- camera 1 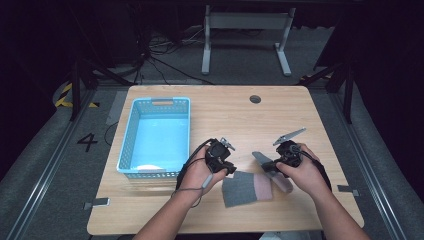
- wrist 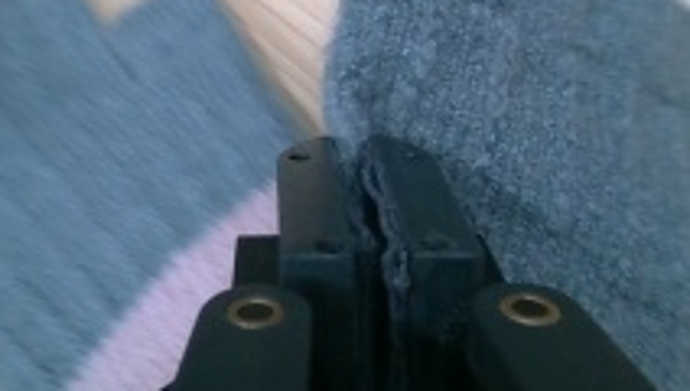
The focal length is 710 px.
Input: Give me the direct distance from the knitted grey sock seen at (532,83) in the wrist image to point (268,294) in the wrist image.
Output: My estimate is 9.0 cm.
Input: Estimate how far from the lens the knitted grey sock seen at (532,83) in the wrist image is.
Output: Roughly 14.4 cm from the viewpoint.
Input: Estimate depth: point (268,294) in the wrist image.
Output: About 7.5 cm from the camera.
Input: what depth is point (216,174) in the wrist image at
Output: I'd say 15.6 cm.
